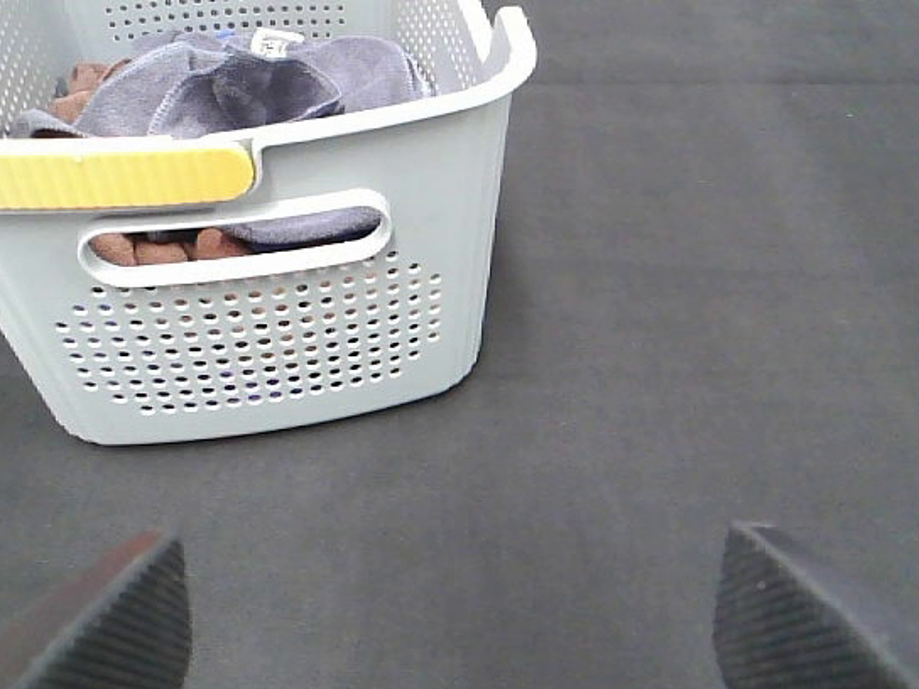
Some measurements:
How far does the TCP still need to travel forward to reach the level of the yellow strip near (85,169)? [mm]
195 millimeters

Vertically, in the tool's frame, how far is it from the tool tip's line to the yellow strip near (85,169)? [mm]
up: 34 millimeters

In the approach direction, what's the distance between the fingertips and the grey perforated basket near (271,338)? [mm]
262 millimeters

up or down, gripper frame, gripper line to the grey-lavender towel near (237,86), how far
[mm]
up: 53 millimeters

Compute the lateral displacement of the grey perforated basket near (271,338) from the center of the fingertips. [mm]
left: 79 millimeters

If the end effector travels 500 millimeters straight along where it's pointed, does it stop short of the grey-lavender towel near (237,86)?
nope

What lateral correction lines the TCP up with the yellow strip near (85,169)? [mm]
left: 123 millimeters

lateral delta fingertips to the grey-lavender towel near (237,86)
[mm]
left: 117 millimeters

